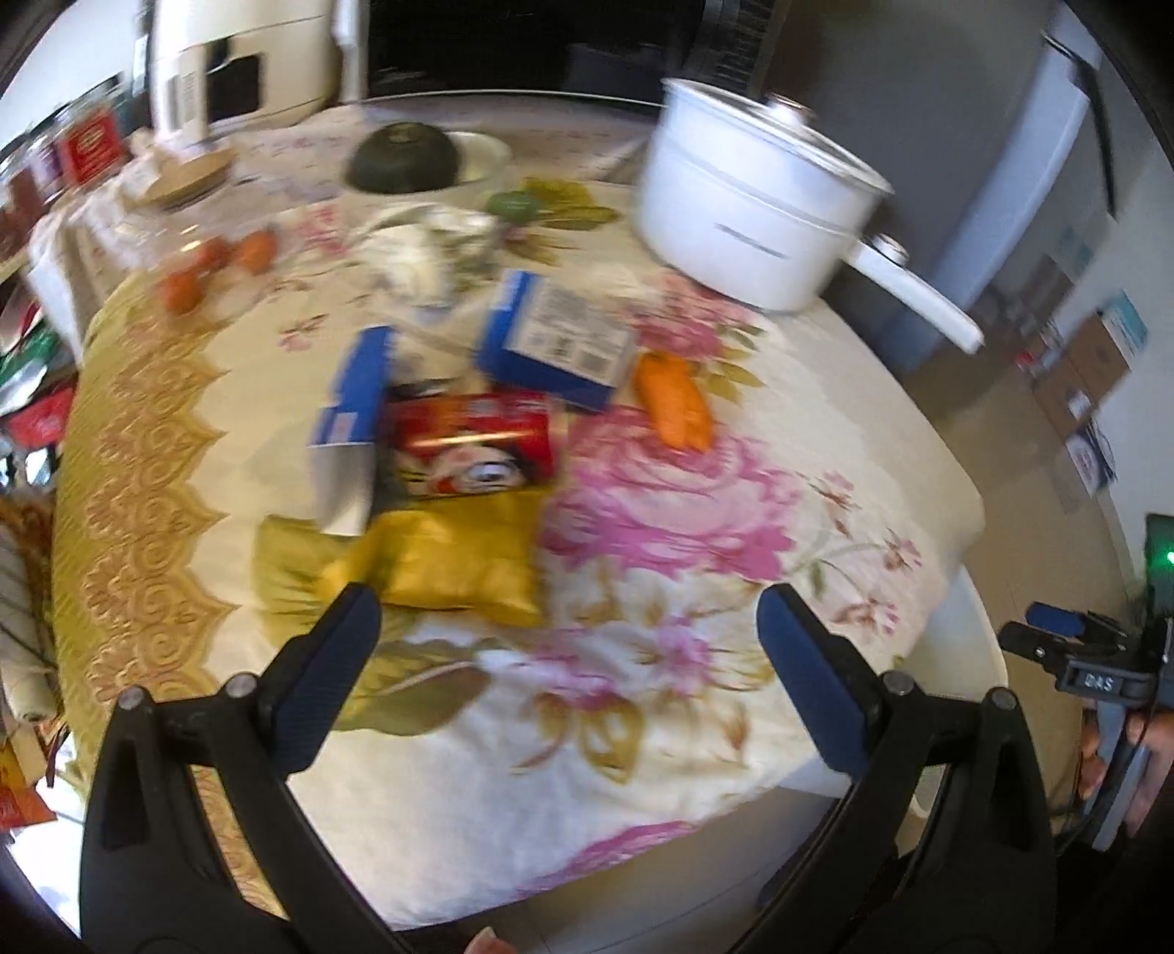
1. How much distance lies between the red drink can at 474,439 and the floral tabletop at 696,696, point to point? Tell me briefly.
Around 0.170 m, point to point.
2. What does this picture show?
A gripper's two jaws reach toward a table with a floral cloth, which holds a red can, blue and white boxes, a yellow packet and a white pot with a lid.
3. At what distance from the camera does the orange wrapper at 671,399 appear? Tell me briefly.
Its depth is about 0.277 m.
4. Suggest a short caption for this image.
Gripper over a cluttered floral table
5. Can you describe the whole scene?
A table covered with a flowered cloth holds a red can, blue and white boxes, a shiny yellow packet, an orange item and a lidded white pot with a long handle. Black gripper jaws with dark blue pads are in the foreground, and another gripper held by a hand is at the right edge. Jars and other household things are on the left, and cardboard boxes sit on the floor in the background.
6. depth of the yellow snack packet at 456,556
Tell me briefly.
It's 0.211 m away.
7. Which is nearer in depth, the floral tabletop at 696,696 or the blue-and-white carton at 354,433? Tell me briefly.
The blue-and-white carton is nearer the lens.
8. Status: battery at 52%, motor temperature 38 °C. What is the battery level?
52%
